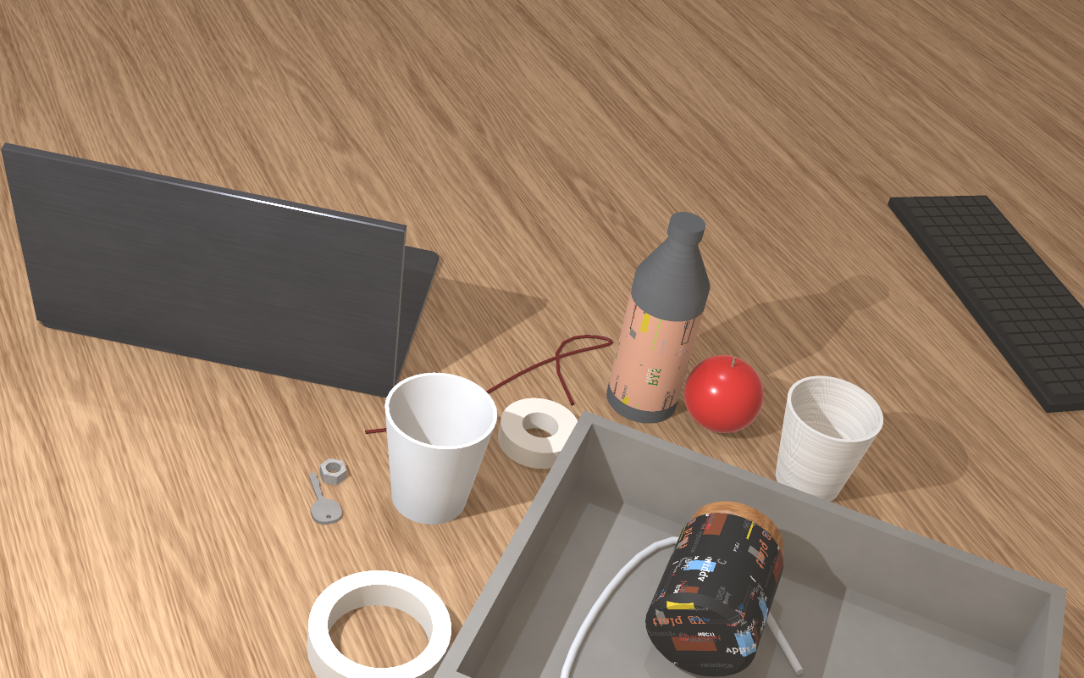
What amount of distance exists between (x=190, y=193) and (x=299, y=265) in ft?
0.337

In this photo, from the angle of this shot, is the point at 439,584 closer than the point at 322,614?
No

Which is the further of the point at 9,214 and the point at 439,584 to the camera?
the point at 9,214

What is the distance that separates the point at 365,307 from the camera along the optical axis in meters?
1.136

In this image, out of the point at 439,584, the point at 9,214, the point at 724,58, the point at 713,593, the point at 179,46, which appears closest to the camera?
the point at 713,593

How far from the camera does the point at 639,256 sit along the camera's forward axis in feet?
4.756

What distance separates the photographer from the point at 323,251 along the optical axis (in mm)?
1096

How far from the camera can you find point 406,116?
5.244ft

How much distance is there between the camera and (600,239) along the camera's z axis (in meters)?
1.463

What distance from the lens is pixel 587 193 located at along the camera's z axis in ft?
5.016

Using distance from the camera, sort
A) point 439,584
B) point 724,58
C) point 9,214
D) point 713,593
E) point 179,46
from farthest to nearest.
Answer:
1. point 724,58
2. point 179,46
3. point 9,214
4. point 439,584
5. point 713,593

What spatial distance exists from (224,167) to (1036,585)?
0.904m

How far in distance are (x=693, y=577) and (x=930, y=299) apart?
602 millimetres

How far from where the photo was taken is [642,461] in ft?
3.693

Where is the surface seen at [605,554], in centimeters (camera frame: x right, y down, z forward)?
(5.2, 17.4, 111.0)

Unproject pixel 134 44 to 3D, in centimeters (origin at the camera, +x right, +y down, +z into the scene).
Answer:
(-48.4, -35.0, 163.1)

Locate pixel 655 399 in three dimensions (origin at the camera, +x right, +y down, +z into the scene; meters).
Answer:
(0.101, 0.054, 1.228)

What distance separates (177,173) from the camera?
1439 millimetres

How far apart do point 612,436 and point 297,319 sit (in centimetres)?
28.4

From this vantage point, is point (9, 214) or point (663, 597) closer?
point (663, 597)

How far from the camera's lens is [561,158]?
1579 mm

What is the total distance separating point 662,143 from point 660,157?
0.032 meters

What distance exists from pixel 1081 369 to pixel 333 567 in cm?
78.9
